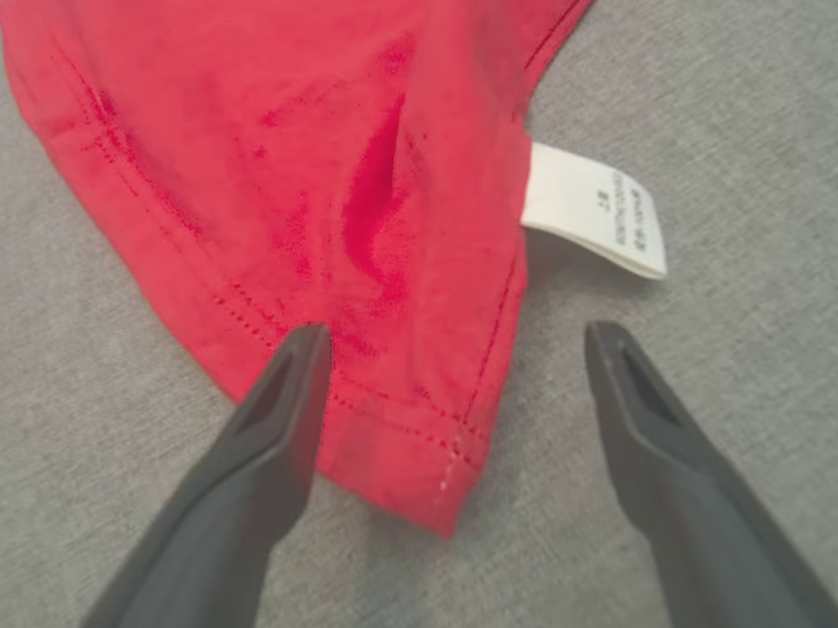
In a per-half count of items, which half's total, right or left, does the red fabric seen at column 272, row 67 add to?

left

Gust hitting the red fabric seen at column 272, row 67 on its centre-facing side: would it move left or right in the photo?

left

